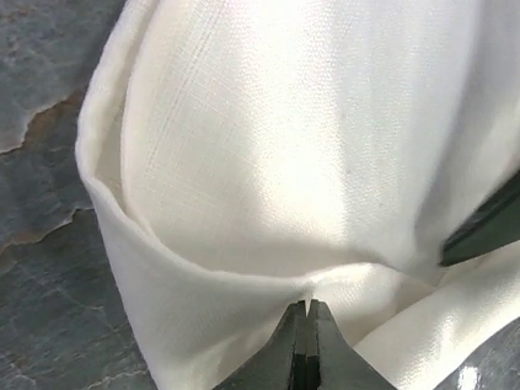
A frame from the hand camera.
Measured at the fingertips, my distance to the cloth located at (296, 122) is 6 cm.
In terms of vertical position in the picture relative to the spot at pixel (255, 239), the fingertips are further down.
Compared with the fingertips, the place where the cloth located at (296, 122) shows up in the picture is higher.
